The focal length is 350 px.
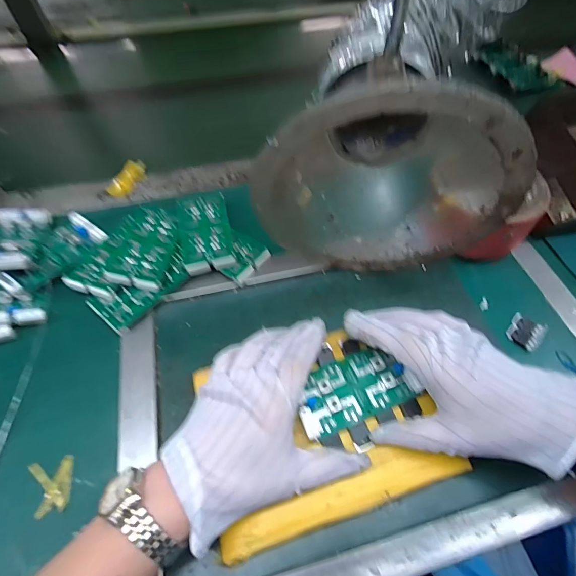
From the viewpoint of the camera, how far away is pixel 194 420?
27.1 cm

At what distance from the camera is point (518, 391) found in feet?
0.844

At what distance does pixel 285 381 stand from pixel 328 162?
0.222 metres

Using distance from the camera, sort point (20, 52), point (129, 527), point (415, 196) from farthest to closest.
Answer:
point (20, 52) → point (415, 196) → point (129, 527)

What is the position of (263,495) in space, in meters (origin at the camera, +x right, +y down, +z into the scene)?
(-0.015, 0.137, 0.241)

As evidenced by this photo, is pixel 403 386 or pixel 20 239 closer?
pixel 403 386

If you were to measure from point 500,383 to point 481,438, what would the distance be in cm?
4.2

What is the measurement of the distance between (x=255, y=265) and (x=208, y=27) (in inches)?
25.20

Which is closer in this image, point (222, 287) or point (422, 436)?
point (422, 436)

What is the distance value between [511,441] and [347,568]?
5.81 inches

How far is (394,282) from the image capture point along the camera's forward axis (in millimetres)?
390

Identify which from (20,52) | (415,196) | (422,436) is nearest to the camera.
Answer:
(422,436)

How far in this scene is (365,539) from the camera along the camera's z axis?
0.879 feet

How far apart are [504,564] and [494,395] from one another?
324 millimetres

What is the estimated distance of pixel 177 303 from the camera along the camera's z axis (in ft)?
1.224

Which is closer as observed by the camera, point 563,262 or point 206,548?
point 206,548

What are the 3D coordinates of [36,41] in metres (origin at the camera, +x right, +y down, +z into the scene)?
(-0.452, -0.446, 0.636)

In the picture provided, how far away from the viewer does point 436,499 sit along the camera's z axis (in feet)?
0.928

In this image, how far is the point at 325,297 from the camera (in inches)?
15.03

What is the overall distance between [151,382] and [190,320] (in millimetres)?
69

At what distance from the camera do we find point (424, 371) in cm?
27.0

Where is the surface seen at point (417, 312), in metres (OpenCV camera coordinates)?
(0.117, 0.022, 0.316)

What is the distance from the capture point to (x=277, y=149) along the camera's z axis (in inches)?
9.75
